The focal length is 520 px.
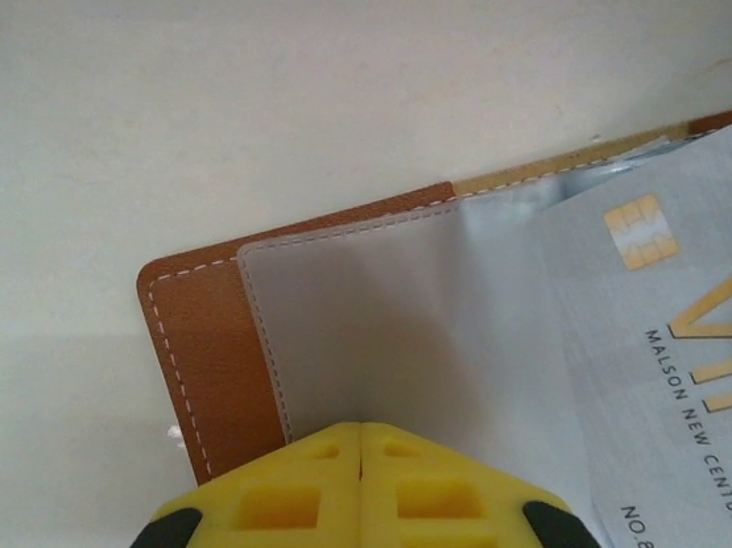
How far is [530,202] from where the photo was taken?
0.091 meters

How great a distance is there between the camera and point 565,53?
0.091 meters

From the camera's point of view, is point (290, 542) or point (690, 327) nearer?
point (290, 542)

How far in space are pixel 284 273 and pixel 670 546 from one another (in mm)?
91

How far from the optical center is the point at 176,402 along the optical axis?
3.79 inches

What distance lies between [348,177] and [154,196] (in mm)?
35

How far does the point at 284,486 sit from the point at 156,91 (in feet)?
0.221

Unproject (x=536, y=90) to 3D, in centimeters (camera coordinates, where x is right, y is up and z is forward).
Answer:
(3.0, 3.3, 9.2)

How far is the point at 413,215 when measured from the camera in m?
0.092

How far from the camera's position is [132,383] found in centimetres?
9.6

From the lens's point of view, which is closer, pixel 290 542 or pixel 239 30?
pixel 290 542

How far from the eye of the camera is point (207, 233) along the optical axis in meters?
0.092

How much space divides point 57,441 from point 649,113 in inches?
4.97

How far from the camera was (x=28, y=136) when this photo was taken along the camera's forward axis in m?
0.087

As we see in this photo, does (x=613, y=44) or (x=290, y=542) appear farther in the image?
(x=613, y=44)

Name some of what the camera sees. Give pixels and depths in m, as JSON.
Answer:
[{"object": "pale credit card", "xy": [670, 377], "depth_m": 0.095}]

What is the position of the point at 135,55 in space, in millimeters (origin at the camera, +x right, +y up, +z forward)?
(-39, 37, 86)

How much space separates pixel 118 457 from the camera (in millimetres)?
99
